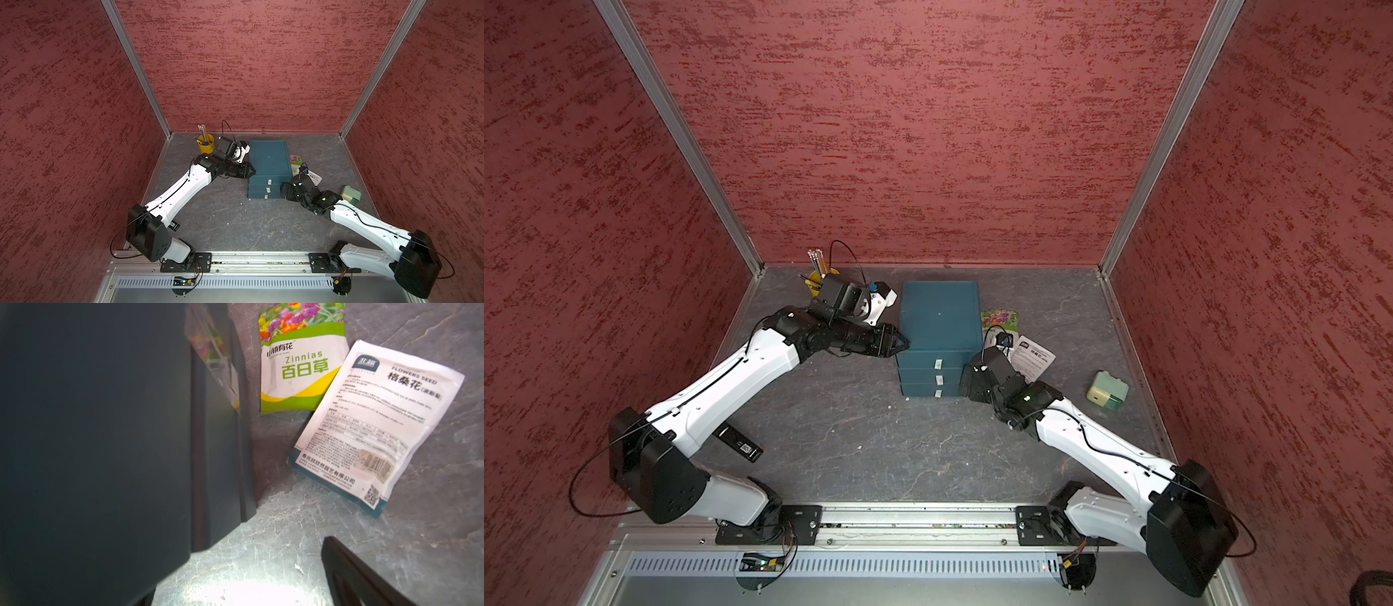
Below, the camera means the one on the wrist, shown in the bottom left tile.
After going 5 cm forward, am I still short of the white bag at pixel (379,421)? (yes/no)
Yes.

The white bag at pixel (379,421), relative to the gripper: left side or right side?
For the white bag at pixel (379,421), it's right.

